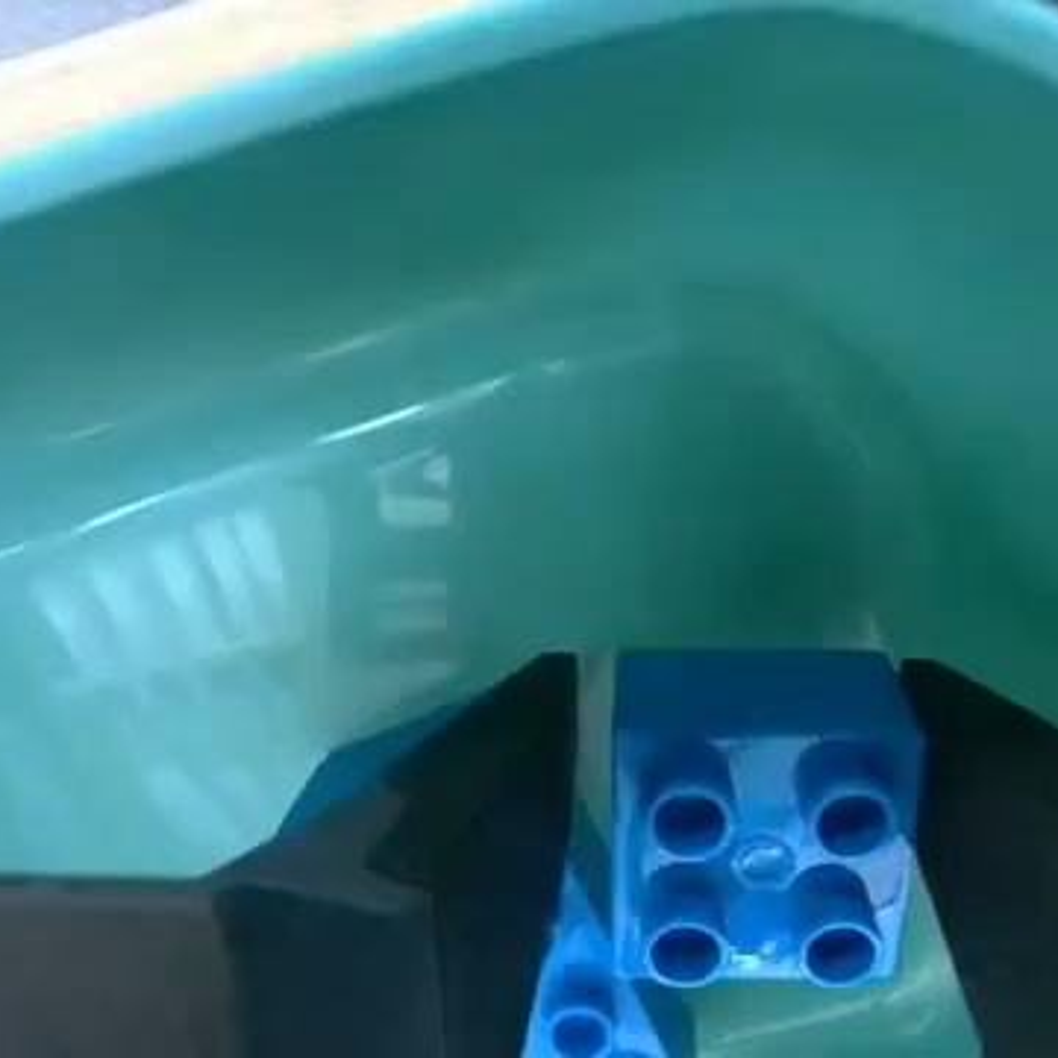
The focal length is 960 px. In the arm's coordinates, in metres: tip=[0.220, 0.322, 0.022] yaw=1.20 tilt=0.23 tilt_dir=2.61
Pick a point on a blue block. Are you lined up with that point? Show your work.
Blue block: at (768, 745)
Spot straight below the gripper: (731, 706)
Error right in the image ≈ 0.002 m
Error up in the image ≈ 0.002 m
Image right, in the arm's axes = (cos(yaw), sin(yaw)) = (cos(1.20), sin(1.20)) = (0.362, 0.932)
Image up, in the arm's axes = (-sin(yaw), cos(yaw)) = (-0.932, 0.362)
Move = error right * image right + error up * image up = 0.002 * (0.362, 0.932) + 0.002 * (-0.932, 0.362) = (-0.001, 0.003) m
New position = tip + move = (0.220, 0.322) + (-0.001, 0.003) = (0.219, 0.325) m
Distance to move = sqrt((-0.001)^2 + 0.003^2) = 0.003 m
Lined up (within 0.02 m)? 0.003 < 0.02, so yes
